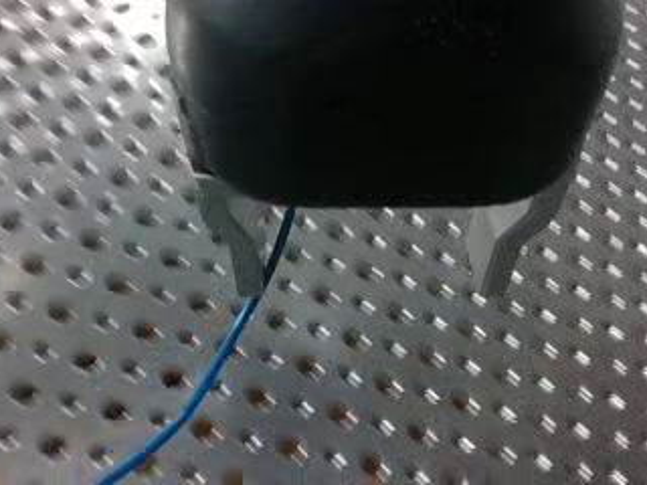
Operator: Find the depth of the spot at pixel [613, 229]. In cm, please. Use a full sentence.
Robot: The estimated depth of the spot at pixel [613, 229] from the camera is 26.2 cm.
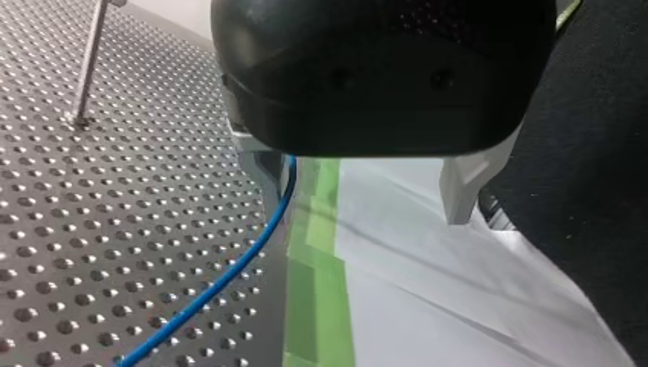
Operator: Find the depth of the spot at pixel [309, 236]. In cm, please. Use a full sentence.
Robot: The estimated depth of the spot at pixel [309, 236] from the camera is 40.1 cm.
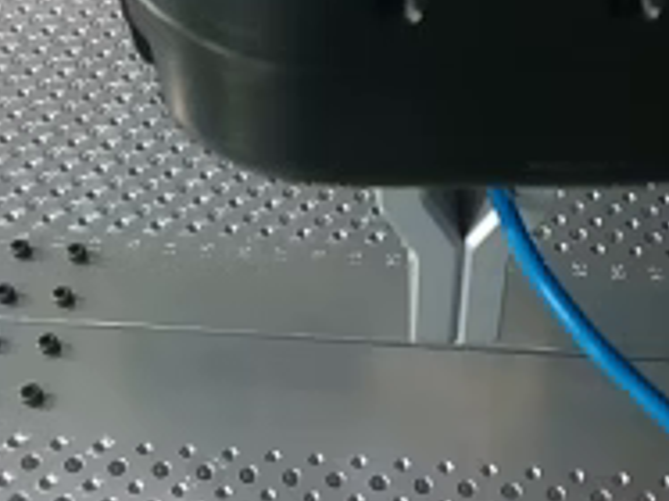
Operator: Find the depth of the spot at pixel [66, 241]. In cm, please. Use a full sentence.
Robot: The estimated depth of the spot at pixel [66, 241] from the camera is 58.9 cm.
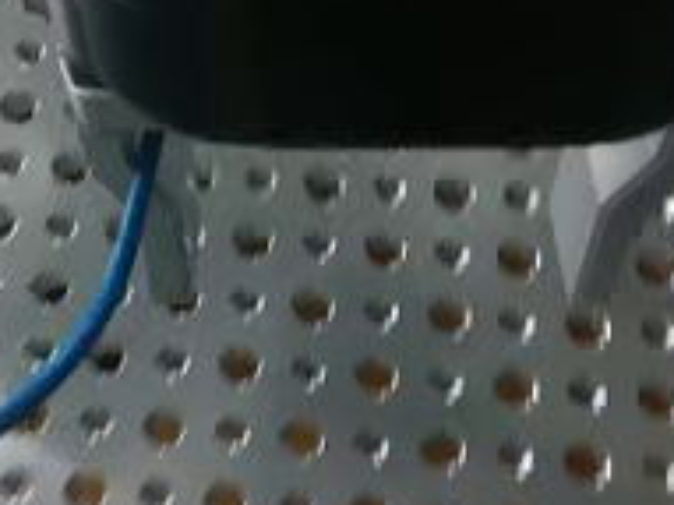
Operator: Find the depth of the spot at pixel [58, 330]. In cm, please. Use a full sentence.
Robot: The estimated depth of the spot at pixel [58, 330] from the camera is 22.3 cm.
